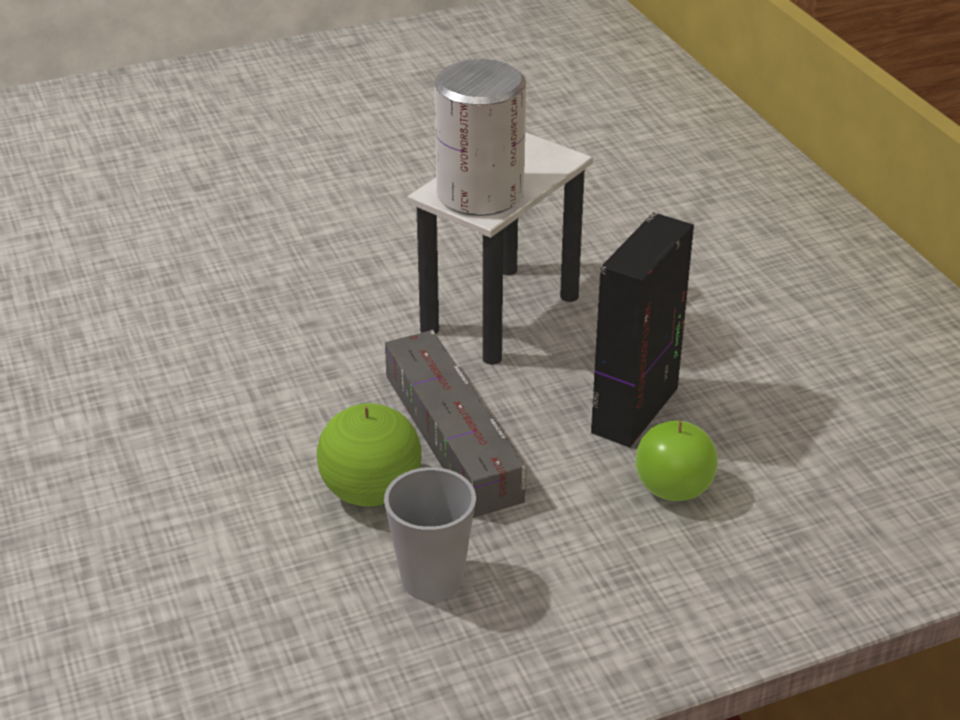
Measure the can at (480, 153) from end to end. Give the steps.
Physical span ~ 12.7 cm
Endpoints: (480, 59), (480, 215)
Span in the image = 215 - 59 = 156 px
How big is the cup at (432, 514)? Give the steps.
Physical span ~ 9.6 cm
Endpoints: (423, 468), (450, 595)
Span in the image = sqrt((450 - 423)**2 + (595 - 468)**2) = 130 px
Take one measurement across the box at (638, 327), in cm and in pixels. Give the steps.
Physical span ~ 19.0 cm
Endpoints: (627, 446), (650, 215)
Span in the image = sqrt((650 - 627)**2 + (446 - 215)**2) = 232 px
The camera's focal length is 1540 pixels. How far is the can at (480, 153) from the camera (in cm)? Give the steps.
Depth = focal length * physical span / span in the image = 1540 * 12.7 / 156 = 125.4 cm
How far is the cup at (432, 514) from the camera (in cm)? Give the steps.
Depth = focal length * physical span / span in the image = 1540 * 9.6 / 130 = 113.7 cm
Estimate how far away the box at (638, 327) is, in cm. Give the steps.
Depth = focal length * physical span / span in the image = 1540 * 19.0 / 232 = 126.1 cm
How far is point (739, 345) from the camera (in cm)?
138.0
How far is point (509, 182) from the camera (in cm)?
126.5
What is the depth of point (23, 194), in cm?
158.4
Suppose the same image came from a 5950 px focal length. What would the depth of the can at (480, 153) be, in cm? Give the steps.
Depth = focal length * physical span / span in the image = 5950 * 12.7 / 156 = 484.4 cm
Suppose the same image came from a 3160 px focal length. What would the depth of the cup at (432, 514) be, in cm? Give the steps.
Depth = focal length * physical span / span in the image = 3160 * 9.6 / 130 = 233.4 cm
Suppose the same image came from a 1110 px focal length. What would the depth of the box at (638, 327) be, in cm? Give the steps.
Depth = focal length * physical span / span in the image = 1110 * 19.0 / 232 = 90.9 cm
